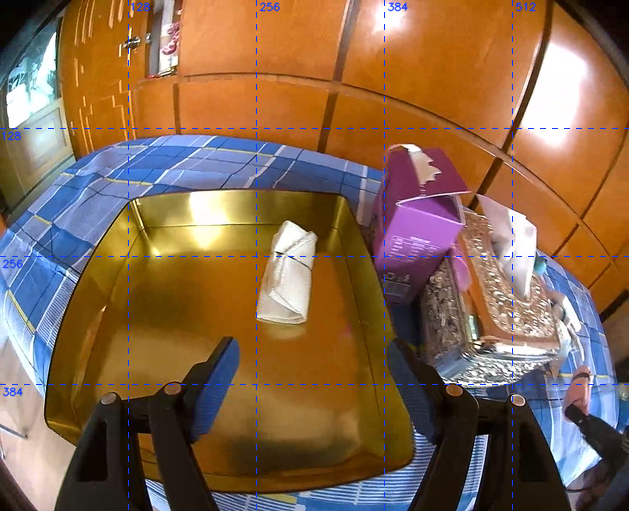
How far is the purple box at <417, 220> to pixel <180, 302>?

That's roughly 224 mm.

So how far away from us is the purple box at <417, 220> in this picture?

About 166 mm.

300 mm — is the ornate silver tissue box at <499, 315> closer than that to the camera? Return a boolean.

true

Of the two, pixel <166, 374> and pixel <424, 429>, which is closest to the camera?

It looks like pixel <424, 429> is nearer.

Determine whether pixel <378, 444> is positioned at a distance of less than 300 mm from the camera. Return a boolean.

true

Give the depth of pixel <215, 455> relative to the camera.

I'd estimate 134 mm.

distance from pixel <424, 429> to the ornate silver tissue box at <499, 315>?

It comes to 119 mm.

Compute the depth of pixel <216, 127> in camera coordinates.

That's 471 mm.

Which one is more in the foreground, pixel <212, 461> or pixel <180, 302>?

Looks like pixel <212, 461>.

